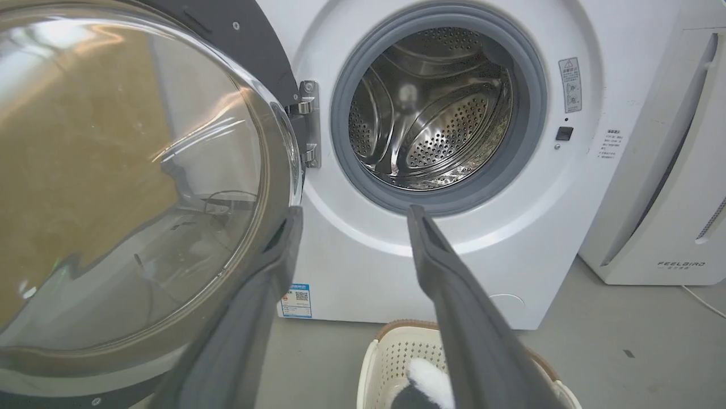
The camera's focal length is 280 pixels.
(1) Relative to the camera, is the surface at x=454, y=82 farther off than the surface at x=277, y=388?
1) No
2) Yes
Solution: 2)
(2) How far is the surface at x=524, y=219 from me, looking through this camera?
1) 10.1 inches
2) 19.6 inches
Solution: 2)
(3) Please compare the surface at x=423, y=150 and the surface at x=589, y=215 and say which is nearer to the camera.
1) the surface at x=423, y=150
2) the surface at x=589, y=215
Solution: 2)
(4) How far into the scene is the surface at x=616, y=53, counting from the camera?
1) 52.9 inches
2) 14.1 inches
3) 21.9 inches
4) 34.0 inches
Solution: 2)
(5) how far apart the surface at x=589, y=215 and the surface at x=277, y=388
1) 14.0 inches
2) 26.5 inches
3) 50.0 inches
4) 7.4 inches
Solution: 2)
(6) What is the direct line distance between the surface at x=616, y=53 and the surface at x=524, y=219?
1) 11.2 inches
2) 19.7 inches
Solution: 1)
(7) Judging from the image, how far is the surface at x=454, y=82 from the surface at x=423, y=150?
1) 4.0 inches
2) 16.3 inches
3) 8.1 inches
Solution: 3)
